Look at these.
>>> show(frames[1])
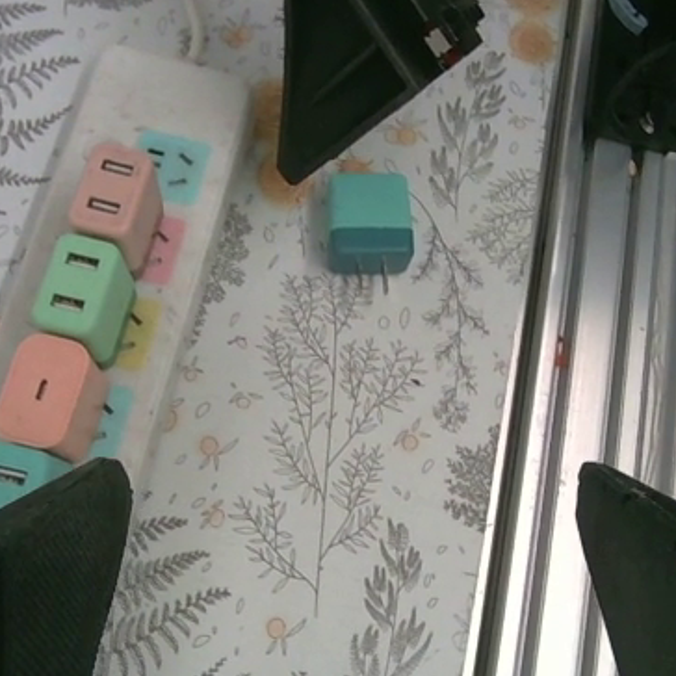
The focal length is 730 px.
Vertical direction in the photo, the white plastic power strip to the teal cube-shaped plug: down.
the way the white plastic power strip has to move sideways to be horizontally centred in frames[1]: right.
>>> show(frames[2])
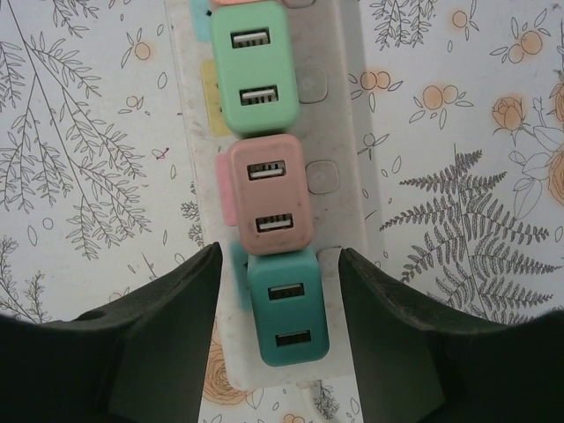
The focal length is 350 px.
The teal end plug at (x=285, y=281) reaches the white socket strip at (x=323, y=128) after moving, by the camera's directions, 0.7 in right, 2.4 in up and 1.6 in forward.
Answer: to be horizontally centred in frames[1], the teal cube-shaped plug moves right.
